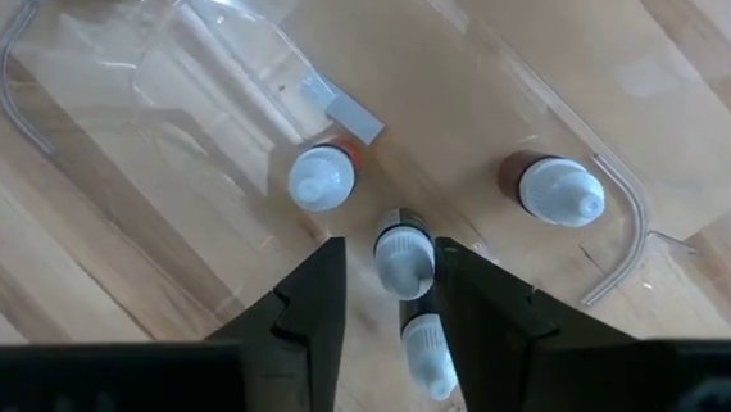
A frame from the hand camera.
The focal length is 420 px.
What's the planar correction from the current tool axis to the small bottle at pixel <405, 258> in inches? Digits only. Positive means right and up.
(0.1, 0.0)
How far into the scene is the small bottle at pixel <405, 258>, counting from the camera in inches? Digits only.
4.2
